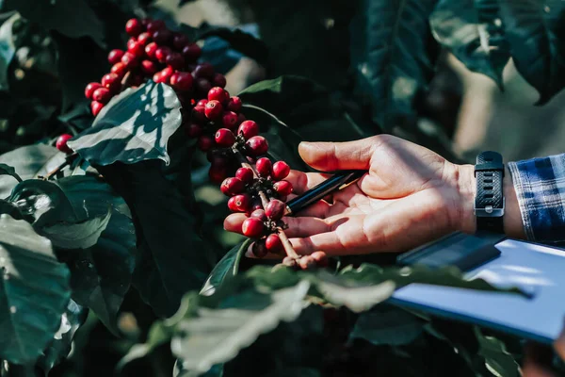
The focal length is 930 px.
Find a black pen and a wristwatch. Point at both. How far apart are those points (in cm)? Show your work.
Black pen: at (323, 189), depth ≈ 75.7 cm
Wristwatch: at (489, 192), depth ≈ 77.6 cm
Difference across the image ≈ 13.9 cm
Depth difference = 77.6 − 75.7 = 1.9 cm
Distance = √(difference across the image² + depth difference²) = √(13.9² + 1.9²) = 14.0 cm
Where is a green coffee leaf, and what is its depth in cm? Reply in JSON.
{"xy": [132, 127], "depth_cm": 71.5}
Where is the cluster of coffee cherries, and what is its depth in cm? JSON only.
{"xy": [210, 130], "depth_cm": 74.7}
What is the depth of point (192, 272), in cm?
74.3
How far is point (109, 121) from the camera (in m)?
0.737
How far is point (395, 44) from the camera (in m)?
0.864
